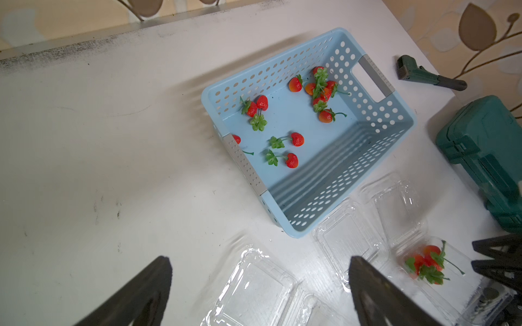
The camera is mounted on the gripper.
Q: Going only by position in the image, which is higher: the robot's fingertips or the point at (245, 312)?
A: The robot's fingertips are higher in the image.
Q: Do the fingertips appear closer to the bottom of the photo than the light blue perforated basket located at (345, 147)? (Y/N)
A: Y.
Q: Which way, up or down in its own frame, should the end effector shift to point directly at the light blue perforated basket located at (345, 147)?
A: You'd move down.
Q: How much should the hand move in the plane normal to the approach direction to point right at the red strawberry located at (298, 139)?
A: Move the gripper 2.6 in right and 1.0 in down.
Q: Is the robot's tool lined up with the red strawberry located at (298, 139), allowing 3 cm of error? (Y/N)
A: N
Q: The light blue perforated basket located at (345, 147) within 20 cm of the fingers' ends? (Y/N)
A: N
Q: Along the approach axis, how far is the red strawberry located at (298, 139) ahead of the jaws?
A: That'd be 9.6 in.
